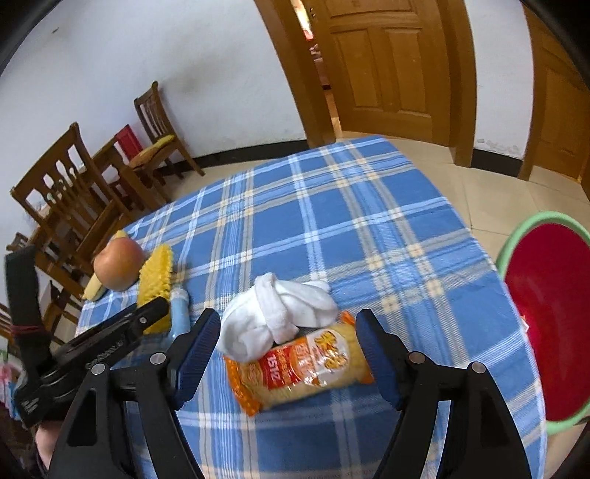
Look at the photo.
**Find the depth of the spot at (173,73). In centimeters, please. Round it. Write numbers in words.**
One hundred six centimetres.

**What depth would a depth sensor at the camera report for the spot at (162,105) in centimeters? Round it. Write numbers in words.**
One hundred twenty-two centimetres.

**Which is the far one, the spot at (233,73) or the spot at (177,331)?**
The spot at (233,73).

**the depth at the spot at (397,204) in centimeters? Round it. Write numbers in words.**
Twenty-one centimetres.

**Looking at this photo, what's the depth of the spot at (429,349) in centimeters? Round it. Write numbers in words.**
Twelve centimetres.

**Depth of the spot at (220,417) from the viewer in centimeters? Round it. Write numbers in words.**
Thirteen centimetres.

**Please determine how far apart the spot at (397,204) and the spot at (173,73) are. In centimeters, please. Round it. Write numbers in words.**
One hundred seventy-three centimetres.

